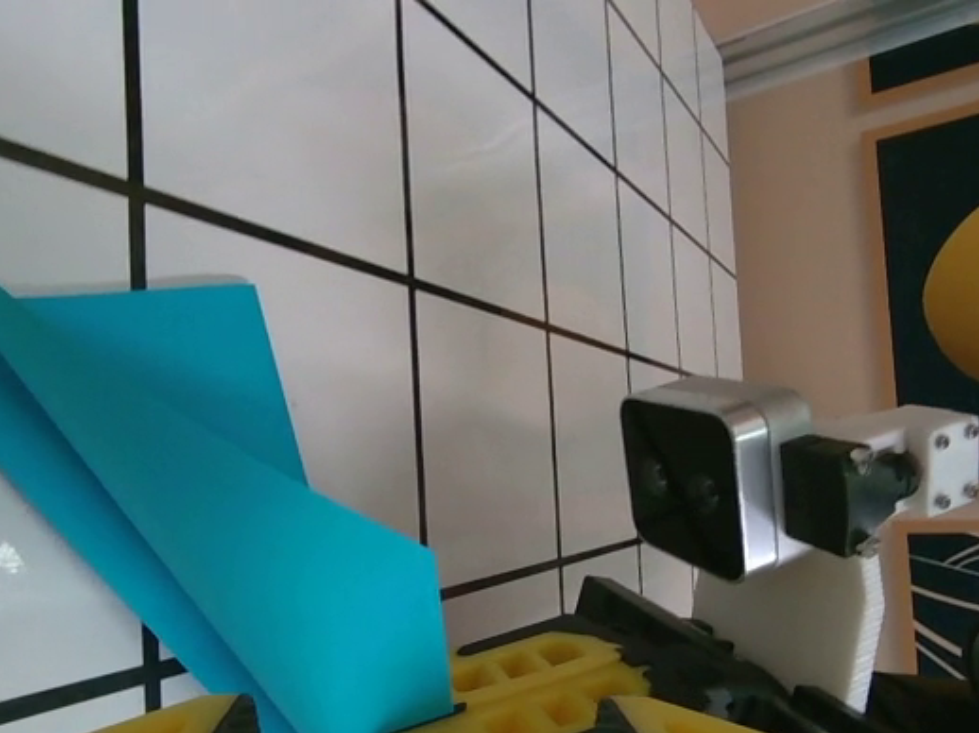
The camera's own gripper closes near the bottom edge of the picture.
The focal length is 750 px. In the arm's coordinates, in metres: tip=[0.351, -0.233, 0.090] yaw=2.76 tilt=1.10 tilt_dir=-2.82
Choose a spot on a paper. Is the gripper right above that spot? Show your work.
Paper: at (229, 529)
Going straight down, the gripper lands at: (67, 680)
Error right in the image: about 0.011 m
Error up in the image: about 0.027 m
Image right, in the arm's axes = (cos(yaw), sin(yaw)) = (cos(2.76), sin(2.76)) = (-0.928, 0.372)
Image up, in the arm's axes = (-sin(yaw), cos(yaw)) = (-0.372, -0.928)
Move = error right * image right + error up * image up = 0.011 * (-0.928, 0.372) + 0.027 * (-0.372, -0.928) = (-0.020, -0.021) m
Goal = tip + move = (0.351, -0.233) + (-0.020, -0.021) = (0.331, -0.254) m
Distance to move = sqrt((-0.020)^2 + (-0.021)^2) = 0.029 m
Lined up (within 0.02 m)? 0.029 >= 0.02, so no
